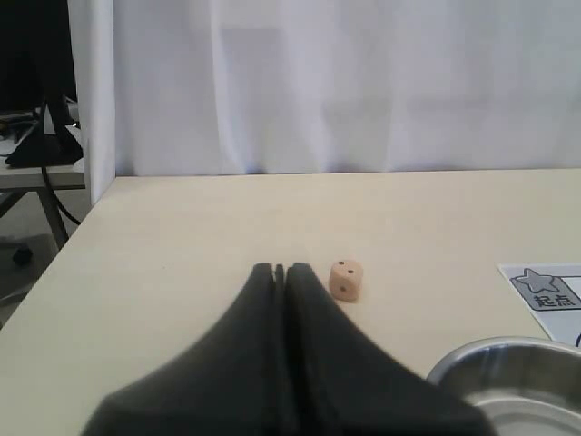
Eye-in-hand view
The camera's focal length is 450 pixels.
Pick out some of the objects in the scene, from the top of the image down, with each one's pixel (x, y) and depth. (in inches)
1. black monitor: [36, 66], 28.9 in
2. white curtain: [168, 87], 24.7 in
3. small wooden block: [345, 276], 16.6 in
4. white paper sheet: [551, 293], 17.4 in
5. silver metal bowl: [525, 386], 13.1 in

